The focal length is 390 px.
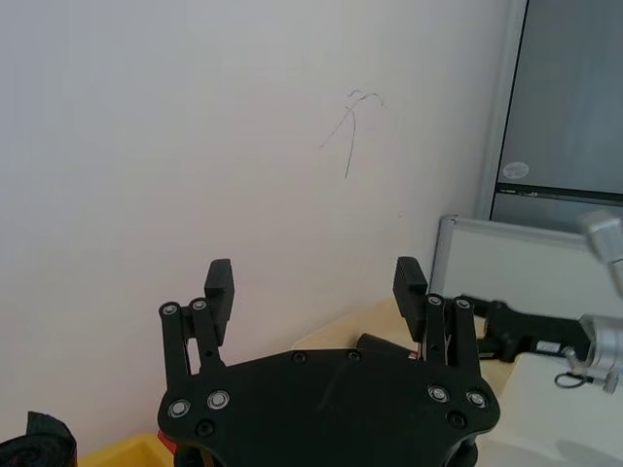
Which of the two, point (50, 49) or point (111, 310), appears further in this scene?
point (111, 310)

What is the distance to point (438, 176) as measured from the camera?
36.40 inches

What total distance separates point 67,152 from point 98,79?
2.58 inches

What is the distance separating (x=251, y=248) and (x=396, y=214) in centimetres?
39.5

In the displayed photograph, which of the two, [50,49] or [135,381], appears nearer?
[50,49]

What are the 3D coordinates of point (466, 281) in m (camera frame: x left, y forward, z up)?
(-0.391, 0.975, -0.138)

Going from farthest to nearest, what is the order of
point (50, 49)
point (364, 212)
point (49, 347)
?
point (364, 212), point (49, 347), point (50, 49)

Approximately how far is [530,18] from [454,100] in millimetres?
461

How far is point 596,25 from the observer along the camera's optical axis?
39.69 inches

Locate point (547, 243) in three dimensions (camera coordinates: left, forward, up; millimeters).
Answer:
(-529, 859, -36)

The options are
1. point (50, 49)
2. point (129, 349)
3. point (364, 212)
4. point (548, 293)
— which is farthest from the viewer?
point (548, 293)

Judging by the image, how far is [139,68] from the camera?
337mm

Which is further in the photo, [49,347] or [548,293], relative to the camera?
[548,293]

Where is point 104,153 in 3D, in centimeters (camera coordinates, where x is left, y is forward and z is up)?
(18.1, 33.0, 6.5)

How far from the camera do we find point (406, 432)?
0.106m

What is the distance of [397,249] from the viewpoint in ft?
2.741

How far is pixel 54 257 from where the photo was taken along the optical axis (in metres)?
0.317

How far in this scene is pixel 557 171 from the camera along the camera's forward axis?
3.601 ft

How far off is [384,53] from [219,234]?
415mm

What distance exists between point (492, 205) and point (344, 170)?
0.791 m

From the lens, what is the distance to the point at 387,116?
0.684 metres

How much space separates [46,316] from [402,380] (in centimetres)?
32.3

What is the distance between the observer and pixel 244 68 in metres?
0.424
